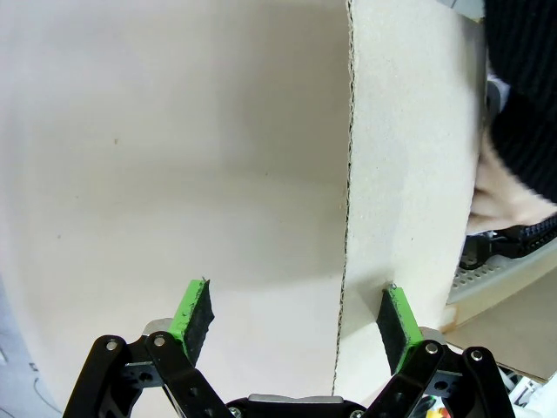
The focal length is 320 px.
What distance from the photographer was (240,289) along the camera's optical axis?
0.946 ft

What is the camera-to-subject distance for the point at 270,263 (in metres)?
0.29

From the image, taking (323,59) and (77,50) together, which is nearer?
(77,50)

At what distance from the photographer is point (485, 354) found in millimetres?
88

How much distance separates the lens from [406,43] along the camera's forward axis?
4.02 inches

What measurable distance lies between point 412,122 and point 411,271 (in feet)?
0.24

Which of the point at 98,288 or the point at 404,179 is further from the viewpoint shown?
the point at 98,288

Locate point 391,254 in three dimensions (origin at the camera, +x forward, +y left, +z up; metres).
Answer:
(0.136, -0.051, -0.018)

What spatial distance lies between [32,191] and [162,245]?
0.400 ft

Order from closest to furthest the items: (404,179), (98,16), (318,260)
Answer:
(404,179) → (98,16) → (318,260)

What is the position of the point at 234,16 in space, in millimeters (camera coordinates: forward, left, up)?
(197, 32, 143)

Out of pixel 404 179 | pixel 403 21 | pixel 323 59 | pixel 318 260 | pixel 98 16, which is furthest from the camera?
pixel 318 260

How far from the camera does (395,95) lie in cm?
10.8

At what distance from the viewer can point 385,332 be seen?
13.2 cm

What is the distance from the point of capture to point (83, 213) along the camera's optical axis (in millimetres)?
221

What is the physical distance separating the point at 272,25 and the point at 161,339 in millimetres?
216

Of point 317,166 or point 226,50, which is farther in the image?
point 317,166

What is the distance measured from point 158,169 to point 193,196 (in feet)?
0.12

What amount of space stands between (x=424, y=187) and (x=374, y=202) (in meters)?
0.03

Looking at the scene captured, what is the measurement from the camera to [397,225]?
5.17 inches

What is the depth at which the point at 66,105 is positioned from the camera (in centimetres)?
18.7

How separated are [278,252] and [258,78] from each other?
150mm

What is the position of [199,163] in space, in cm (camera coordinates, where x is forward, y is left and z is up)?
(23.4, 6.0, 3.9)
